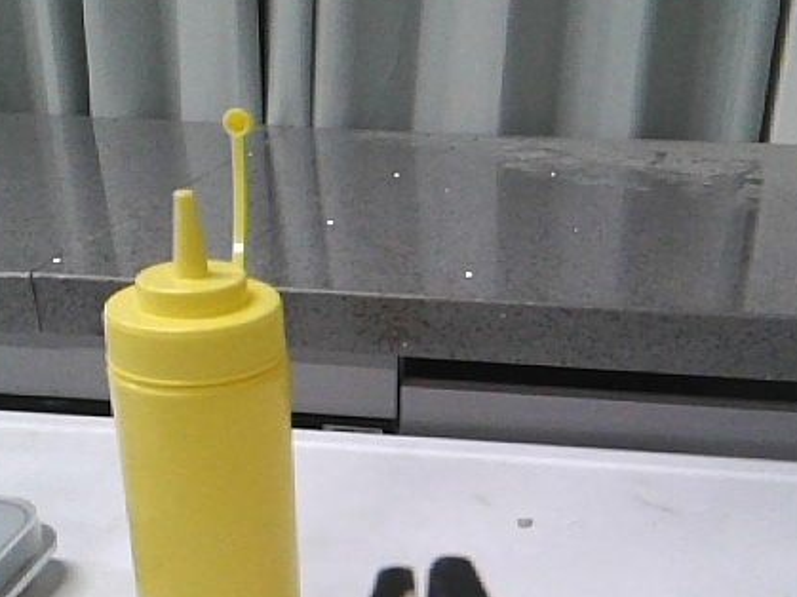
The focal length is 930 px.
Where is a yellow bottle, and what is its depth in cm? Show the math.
Pixel: (194, 337)
Endpoints: (121, 460), (290, 442)
Apparent span = √((290 - 121)² + (460 - 442)²) = 170 px
Real span ≈ 5.7 cm
Distance = focal length · real span / apparent span = 930 · 5.7 / 170 = 31.2 cm
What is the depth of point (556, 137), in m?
1.024
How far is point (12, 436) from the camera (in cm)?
56.9
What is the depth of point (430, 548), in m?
0.463
